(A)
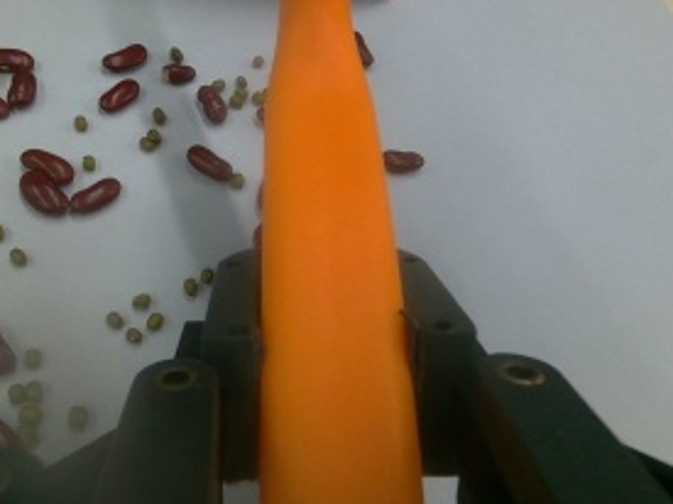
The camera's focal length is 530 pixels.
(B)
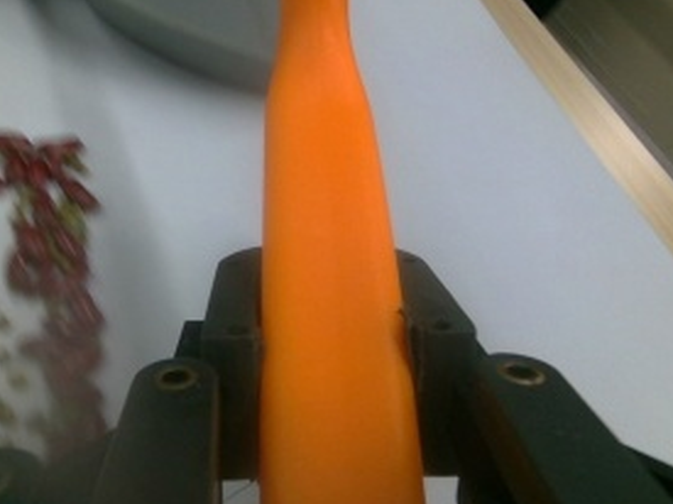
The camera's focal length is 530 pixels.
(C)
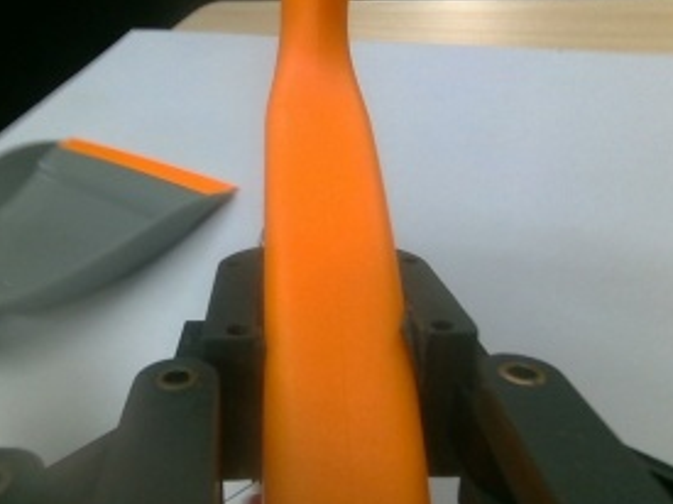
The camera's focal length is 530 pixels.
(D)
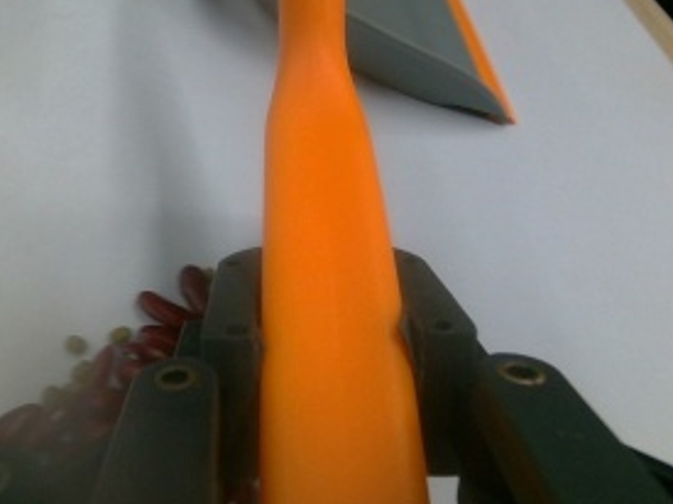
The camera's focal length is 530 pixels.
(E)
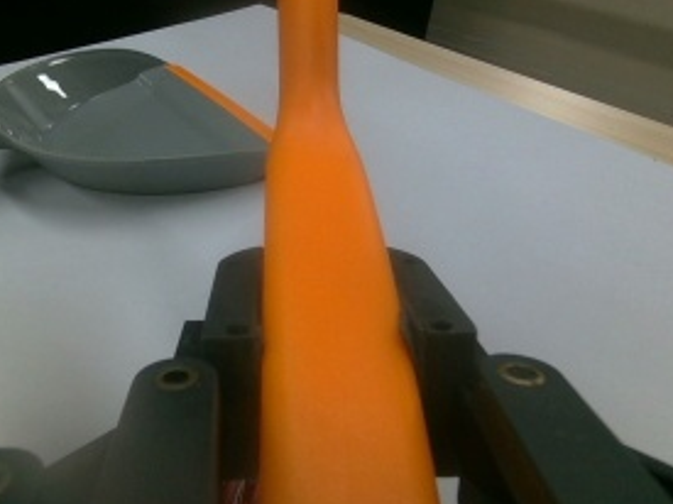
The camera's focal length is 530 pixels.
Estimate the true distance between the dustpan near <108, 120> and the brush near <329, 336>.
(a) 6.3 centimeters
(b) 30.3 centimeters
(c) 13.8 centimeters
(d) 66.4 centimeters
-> (b)
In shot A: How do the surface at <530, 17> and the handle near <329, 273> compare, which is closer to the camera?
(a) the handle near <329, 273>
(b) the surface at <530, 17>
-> (a)
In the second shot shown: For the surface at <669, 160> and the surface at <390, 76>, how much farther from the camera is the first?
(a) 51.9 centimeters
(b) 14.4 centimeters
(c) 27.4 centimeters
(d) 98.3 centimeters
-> (d)
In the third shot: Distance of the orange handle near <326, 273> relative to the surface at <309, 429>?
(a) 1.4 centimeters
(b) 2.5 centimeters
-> (b)
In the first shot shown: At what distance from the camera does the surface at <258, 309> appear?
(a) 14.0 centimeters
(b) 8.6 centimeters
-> (b)
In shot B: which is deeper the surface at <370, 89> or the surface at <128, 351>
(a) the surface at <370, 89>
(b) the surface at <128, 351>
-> (a)
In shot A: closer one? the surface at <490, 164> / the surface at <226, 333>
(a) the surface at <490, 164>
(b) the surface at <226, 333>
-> (b)
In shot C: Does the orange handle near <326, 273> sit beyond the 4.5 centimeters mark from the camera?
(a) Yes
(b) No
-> (a)
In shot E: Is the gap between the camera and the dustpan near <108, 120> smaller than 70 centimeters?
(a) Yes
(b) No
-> (a)
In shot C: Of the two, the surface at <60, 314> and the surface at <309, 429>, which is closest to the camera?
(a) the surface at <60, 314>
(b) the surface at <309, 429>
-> (b)
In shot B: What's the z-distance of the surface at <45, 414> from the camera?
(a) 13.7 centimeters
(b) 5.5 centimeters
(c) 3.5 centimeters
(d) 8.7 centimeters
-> (a)
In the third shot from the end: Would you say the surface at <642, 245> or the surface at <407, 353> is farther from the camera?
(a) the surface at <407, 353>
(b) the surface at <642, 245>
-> (b)
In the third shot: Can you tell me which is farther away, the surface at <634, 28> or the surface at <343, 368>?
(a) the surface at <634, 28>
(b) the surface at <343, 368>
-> (a)
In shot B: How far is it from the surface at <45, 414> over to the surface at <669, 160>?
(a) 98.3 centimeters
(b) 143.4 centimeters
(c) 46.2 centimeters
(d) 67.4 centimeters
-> (b)
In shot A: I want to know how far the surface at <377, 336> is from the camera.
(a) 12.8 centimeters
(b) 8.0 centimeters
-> (b)
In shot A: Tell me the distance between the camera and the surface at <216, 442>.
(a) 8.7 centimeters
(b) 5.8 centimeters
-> (b)
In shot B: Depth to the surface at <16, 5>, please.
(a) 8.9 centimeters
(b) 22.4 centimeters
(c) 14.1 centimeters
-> (b)
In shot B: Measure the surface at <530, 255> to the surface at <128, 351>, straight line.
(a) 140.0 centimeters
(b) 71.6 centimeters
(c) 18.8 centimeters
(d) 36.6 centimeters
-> (c)
